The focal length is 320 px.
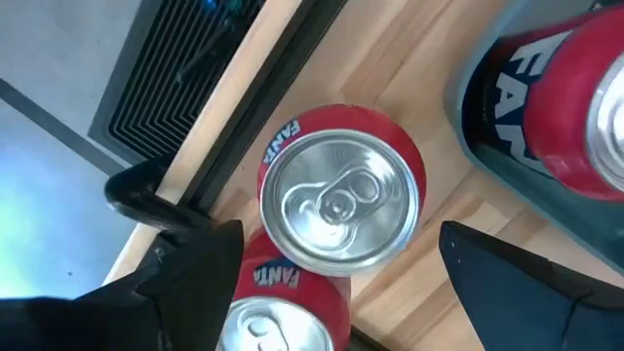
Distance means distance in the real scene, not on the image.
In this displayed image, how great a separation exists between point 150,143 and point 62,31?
2.917ft

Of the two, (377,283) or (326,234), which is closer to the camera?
(326,234)

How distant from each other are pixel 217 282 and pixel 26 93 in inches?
62.86

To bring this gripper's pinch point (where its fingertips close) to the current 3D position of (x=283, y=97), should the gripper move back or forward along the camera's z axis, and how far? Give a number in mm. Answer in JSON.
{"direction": "forward", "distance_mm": 110}

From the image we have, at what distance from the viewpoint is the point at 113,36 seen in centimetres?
108.8

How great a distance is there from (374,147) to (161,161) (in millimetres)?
215

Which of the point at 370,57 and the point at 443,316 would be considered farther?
the point at 443,316

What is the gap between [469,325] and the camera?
257mm

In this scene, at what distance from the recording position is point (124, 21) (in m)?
1.065

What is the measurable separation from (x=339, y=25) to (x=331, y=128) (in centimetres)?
12.9

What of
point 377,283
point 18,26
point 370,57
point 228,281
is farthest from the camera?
point 18,26

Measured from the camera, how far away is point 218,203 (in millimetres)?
250

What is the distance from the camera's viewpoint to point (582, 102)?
90 millimetres

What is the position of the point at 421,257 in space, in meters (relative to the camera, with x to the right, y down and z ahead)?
(0.083, 0.061, 0.244)

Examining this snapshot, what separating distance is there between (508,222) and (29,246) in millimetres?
1886

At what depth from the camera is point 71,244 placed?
4.551 feet

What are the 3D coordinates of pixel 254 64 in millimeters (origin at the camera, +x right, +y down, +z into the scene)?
(-38, -73, 203)

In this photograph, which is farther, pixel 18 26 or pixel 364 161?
pixel 18 26

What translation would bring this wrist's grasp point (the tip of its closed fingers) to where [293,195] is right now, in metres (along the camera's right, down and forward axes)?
(-0.017, -0.013, -0.001)

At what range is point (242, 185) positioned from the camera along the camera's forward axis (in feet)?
0.799

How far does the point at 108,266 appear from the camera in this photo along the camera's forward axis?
1.401 meters

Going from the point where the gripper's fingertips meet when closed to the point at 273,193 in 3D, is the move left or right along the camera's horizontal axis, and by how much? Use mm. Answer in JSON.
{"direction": "left", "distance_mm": 25}

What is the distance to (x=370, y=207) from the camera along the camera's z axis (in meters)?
0.106

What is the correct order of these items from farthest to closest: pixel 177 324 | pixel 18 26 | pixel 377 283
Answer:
pixel 18 26 > pixel 377 283 > pixel 177 324

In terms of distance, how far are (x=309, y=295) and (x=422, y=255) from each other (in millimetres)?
144

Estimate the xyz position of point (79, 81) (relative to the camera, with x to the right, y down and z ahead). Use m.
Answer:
(-0.875, -0.362, 1.161)

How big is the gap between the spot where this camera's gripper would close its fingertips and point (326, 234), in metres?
0.006
